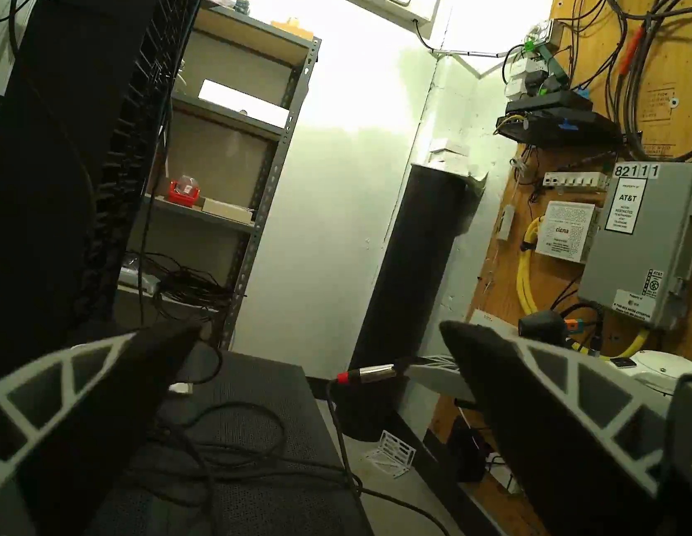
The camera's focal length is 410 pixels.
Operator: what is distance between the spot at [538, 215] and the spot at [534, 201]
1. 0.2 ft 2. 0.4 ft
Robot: 1.
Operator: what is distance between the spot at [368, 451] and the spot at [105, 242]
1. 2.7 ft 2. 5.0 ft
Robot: 2.
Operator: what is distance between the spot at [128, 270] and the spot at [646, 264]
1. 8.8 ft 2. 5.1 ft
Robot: 2.
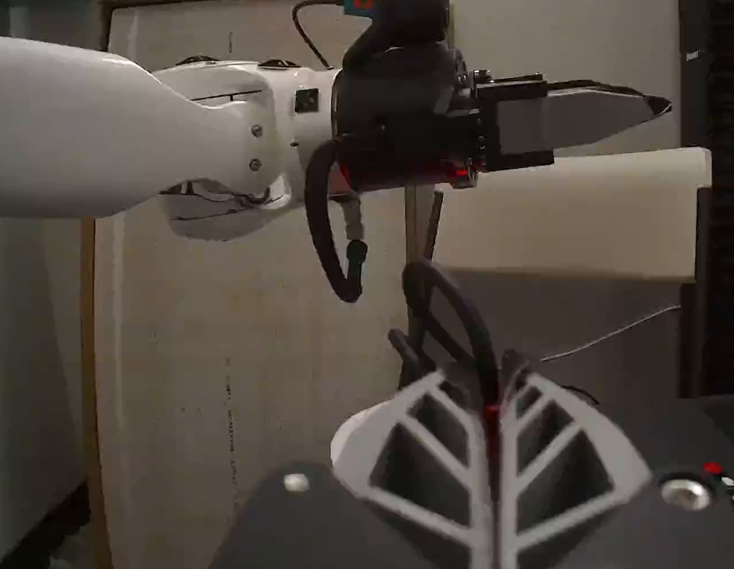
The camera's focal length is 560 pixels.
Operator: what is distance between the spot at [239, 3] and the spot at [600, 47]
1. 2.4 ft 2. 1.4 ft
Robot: 1.
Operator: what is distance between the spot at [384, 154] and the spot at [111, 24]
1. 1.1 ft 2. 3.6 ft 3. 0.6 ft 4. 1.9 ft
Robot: 2.
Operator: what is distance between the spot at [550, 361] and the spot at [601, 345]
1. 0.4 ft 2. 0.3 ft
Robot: 1.
